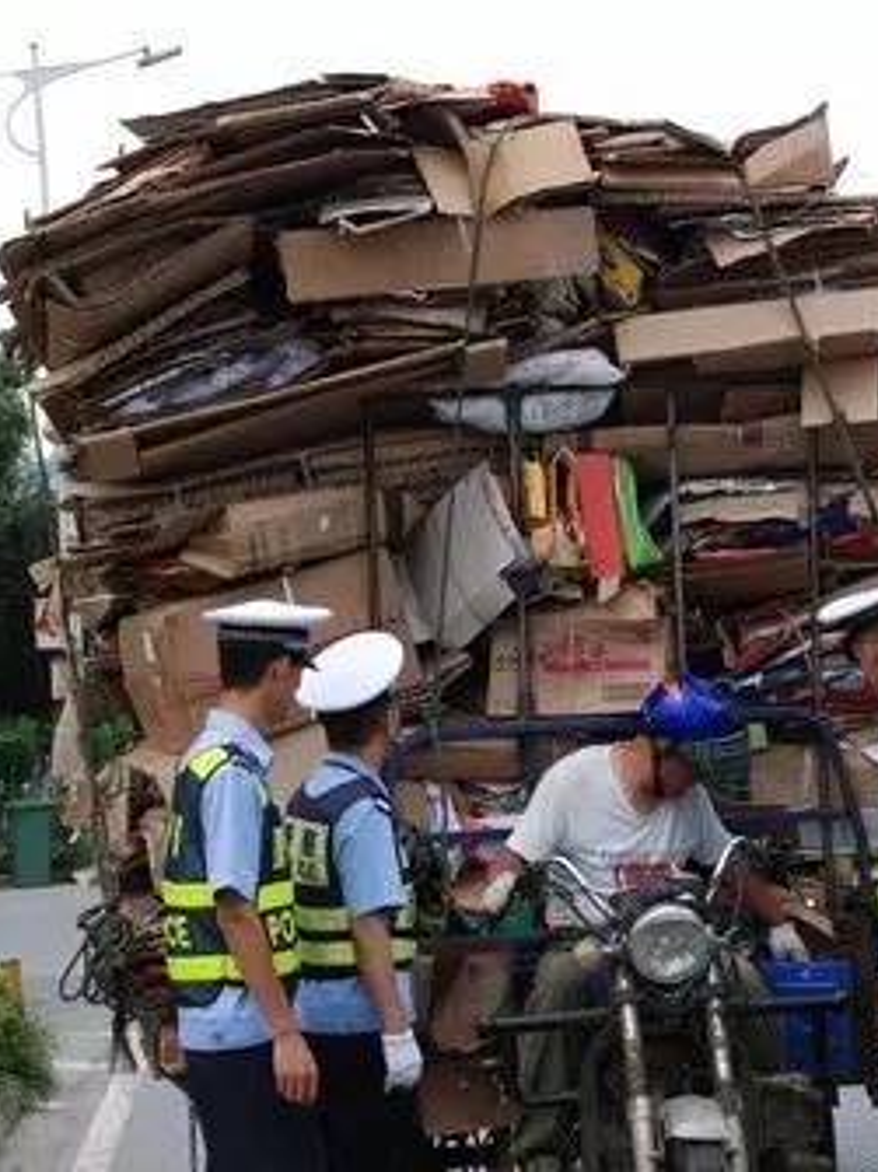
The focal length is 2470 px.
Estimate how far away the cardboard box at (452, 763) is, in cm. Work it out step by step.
Edge pixels: (398, 758), (521, 757)
Actual span ≈ 37.5 cm
Apparent span = √((521 − 398)² + (758 − 757)²) = 123 px
Distance from the camera = focal length × actual span / apparent span = 2470 × 37.5 / 123 = 753.0 cm
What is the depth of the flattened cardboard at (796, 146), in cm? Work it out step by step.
Edge pixels: (739, 162), (838, 162)
Actual span ≈ 30.7 cm
Apparent span = 838 − 739 = 99 px
Distance from the camera = focal length × actual span / apparent span = 2470 × 30.7 / 99 = 765.9 cm
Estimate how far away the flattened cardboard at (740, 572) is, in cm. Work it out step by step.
Edge pixels: (684, 579), (810, 574)
Actual span ≈ 39.0 cm
Apparent span = √((810 − 684)² + (579 − 574)²) = 126 px
Distance from the camera = focal length × actual span / apparent span = 2470 × 39.0 / 126 = 764.5 cm
